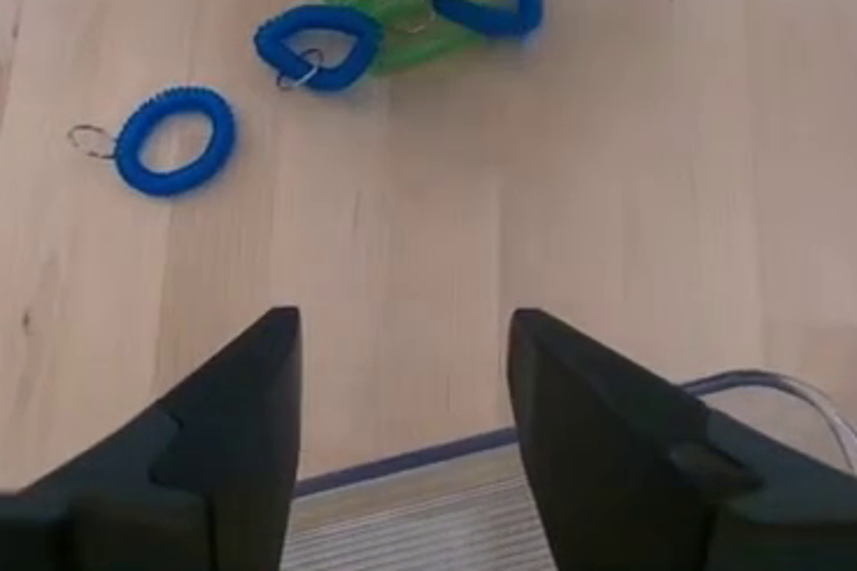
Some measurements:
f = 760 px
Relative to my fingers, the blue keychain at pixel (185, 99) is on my left.
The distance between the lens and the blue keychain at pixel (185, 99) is 34 centimeters.
